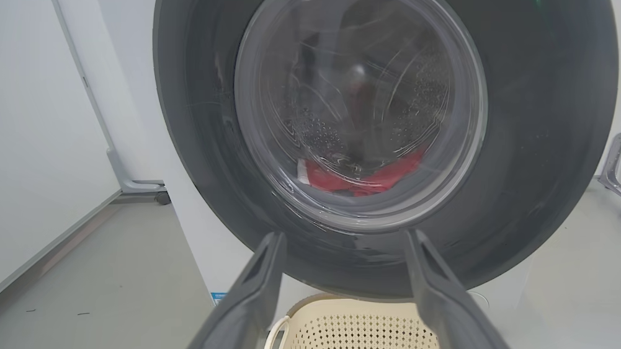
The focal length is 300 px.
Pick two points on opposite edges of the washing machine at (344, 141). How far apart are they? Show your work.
Real span: about 48.5 cm
Endpoints: (171, 141), (605, 141)
Span in the image = 605 - 171 = 434 px
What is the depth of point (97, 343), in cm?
64.8
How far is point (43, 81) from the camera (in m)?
0.887
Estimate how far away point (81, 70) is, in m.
1.019
